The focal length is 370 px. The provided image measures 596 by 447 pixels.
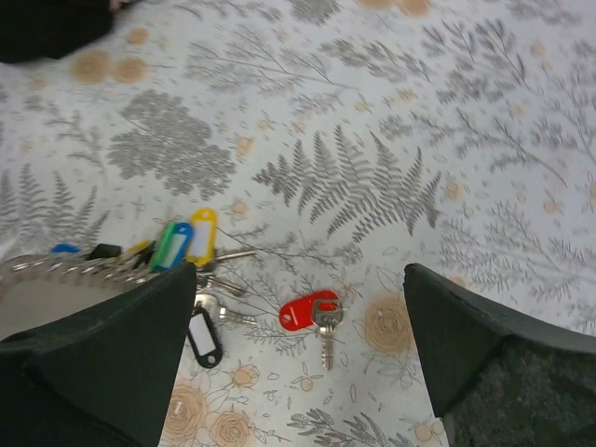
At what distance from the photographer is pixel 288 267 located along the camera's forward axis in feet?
0.96

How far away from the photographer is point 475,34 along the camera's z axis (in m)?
0.34

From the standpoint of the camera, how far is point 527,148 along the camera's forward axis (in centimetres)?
30.5

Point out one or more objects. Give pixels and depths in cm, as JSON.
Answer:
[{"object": "red tag", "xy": [297, 315], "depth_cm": 28.0}]

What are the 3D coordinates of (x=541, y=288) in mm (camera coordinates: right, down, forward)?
(184, 46, 277)

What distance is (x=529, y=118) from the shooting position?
31.2 cm

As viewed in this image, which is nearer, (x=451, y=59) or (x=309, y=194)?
(x=309, y=194)

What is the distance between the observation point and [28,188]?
1.061 feet

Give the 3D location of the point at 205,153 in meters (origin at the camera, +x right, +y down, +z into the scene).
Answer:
(-0.085, -0.066, 0.322)

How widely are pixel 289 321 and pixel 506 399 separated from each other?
21.5 centimetres

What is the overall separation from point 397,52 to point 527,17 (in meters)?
0.13

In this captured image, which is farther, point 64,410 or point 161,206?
point 161,206

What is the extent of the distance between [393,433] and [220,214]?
8.38 inches

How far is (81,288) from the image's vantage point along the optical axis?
22.8 centimetres

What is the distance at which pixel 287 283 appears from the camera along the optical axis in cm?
28.9

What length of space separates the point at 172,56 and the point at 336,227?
23.1cm

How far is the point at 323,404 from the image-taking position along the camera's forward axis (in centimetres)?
26.6

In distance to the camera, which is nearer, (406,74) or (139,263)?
(139,263)
